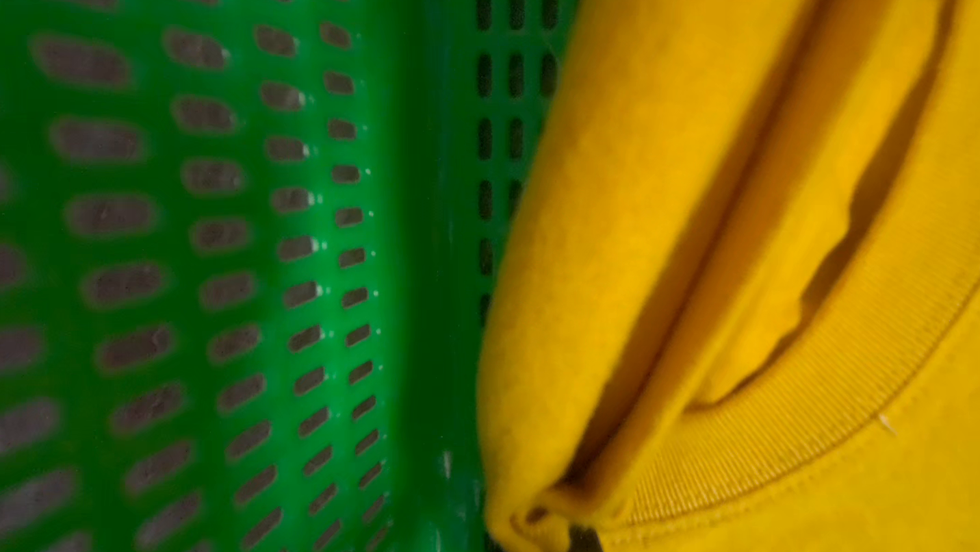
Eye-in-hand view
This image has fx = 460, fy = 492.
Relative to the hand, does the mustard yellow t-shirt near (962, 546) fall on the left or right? The lateral correction needed for the mustard yellow t-shirt near (962, 546) is to the right.
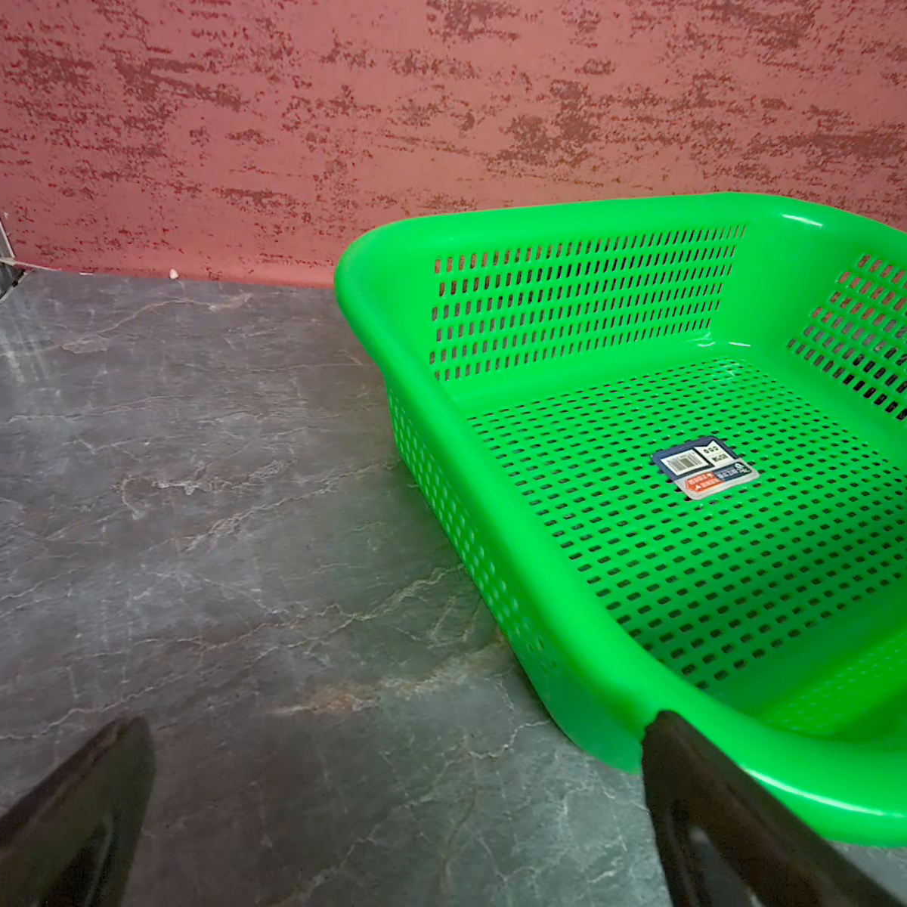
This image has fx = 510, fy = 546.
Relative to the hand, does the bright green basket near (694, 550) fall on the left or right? The lateral correction needed for the bright green basket near (694, 550) is to the right.
